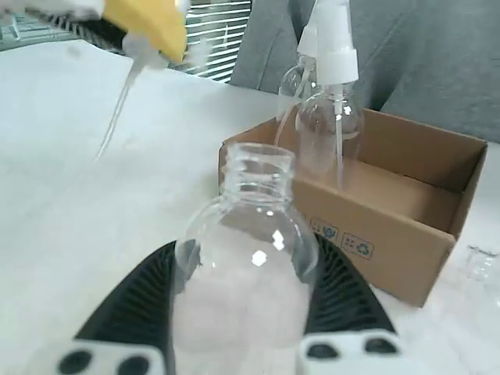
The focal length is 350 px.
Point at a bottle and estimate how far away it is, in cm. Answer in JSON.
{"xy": [247, 251], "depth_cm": 11.0}
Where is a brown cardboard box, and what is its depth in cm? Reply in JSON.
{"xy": [396, 220], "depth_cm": 18.2}
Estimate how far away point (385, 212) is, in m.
0.186
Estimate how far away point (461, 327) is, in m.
0.197
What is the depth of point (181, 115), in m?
0.429
